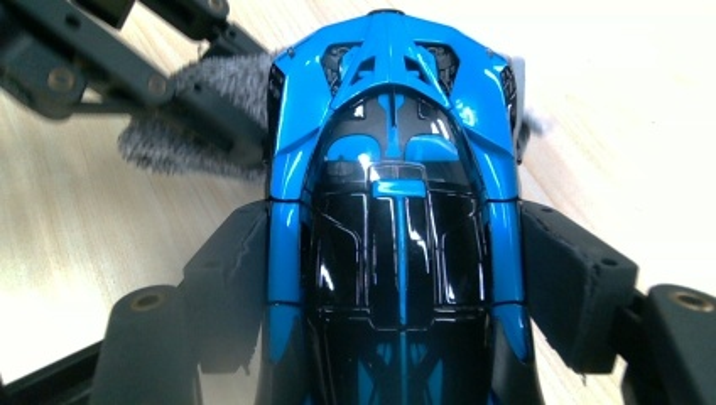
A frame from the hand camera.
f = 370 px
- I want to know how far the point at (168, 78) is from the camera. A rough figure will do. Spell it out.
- One hundred eight millimetres
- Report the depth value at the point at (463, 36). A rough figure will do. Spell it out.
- Ninety-one millimetres
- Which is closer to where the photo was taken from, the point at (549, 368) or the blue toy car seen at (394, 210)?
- The blue toy car seen at (394, 210)
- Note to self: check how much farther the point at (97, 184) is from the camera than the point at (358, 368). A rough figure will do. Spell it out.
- One hundred sixteen millimetres
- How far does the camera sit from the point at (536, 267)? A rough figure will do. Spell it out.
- Seventy-eight millimetres
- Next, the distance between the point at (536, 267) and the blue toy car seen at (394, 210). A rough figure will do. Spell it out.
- Thirty-three millimetres
